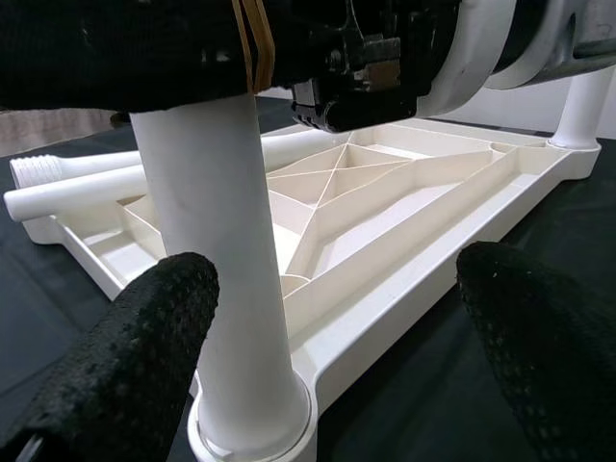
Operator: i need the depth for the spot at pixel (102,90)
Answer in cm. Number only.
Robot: 6.9
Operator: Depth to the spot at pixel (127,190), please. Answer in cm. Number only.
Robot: 35.2
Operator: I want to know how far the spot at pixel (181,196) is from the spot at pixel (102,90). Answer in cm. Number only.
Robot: 4.1
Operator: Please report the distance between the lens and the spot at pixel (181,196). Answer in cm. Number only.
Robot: 10.7
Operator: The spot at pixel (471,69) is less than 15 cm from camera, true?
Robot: yep
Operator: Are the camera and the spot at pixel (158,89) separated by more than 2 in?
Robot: yep
